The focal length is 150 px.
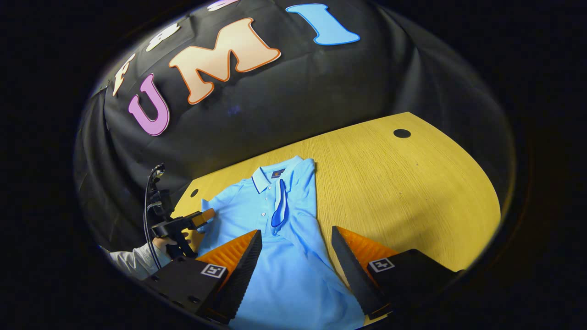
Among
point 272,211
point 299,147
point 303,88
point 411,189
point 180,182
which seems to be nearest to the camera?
point 411,189

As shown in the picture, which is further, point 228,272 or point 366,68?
point 366,68

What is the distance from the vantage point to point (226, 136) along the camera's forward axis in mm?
494

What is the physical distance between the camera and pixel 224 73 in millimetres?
329

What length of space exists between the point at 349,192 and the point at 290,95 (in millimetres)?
363

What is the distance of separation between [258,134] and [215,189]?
284 millimetres

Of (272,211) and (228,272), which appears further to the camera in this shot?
(272,211)

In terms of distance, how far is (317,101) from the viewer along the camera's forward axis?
1.399 ft

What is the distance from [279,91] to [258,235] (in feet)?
1.45

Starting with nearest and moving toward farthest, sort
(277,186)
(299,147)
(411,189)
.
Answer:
1. (411,189)
2. (277,186)
3. (299,147)

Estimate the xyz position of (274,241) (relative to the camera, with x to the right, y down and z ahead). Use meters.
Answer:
(-0.037, 0.161, 0.252)

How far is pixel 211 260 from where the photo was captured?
0.07 m

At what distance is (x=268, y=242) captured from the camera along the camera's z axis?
252 millimetres

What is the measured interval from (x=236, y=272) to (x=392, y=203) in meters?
0.27

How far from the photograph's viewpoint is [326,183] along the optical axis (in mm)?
330

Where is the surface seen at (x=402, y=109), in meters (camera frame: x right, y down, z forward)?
(0.451, -0.280, 0.434)

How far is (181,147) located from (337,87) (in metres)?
0.67

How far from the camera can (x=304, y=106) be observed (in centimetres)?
43.7

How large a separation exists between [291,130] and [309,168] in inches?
8.22

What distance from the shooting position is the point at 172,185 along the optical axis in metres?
0.59

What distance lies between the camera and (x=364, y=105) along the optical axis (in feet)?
1.43

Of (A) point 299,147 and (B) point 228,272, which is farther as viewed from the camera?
(A) point 299,147

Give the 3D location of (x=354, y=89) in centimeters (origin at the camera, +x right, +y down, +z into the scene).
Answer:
(20.6, -30.2, 39.5)
